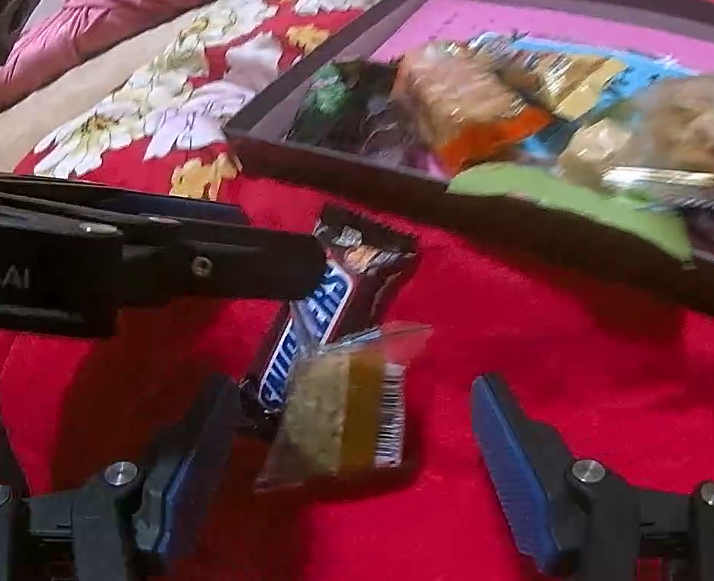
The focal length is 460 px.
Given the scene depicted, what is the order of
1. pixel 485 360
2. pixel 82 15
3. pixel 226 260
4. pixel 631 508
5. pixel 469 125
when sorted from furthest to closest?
pixel 82 15 → pixel 469 125 → pixel 485 360 → pixel 226 260 → pixel 631 508

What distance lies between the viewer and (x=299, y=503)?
132 mm

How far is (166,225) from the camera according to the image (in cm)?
9.4

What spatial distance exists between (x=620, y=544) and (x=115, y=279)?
0.094 meters

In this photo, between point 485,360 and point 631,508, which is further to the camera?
point 485,360

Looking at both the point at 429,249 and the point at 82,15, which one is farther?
the point at 82,15

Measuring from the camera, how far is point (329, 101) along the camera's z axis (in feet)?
0.626

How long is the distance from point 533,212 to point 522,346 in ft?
0.134

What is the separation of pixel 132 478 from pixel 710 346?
0.149 meters

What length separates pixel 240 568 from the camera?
0.122 meters

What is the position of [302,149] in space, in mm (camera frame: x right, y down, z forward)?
(-22, -57, 180)

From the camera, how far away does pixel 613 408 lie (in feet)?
0.387

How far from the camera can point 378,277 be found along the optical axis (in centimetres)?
15.4

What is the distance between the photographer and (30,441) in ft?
0.627

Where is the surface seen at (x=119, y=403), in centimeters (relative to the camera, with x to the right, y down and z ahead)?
(-9.8, 4.8, 17.0)

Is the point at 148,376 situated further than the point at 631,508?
Yes

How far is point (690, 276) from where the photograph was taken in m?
0.108

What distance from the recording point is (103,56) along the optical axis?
1.977 ft

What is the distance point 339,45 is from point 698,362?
0.252 meters

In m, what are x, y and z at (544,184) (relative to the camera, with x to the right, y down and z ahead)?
(0.055, -0.030, 0.124)

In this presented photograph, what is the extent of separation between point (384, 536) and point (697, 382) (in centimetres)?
10.1

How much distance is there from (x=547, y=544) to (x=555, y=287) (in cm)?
8.7

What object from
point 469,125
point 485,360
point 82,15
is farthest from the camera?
point 82,15
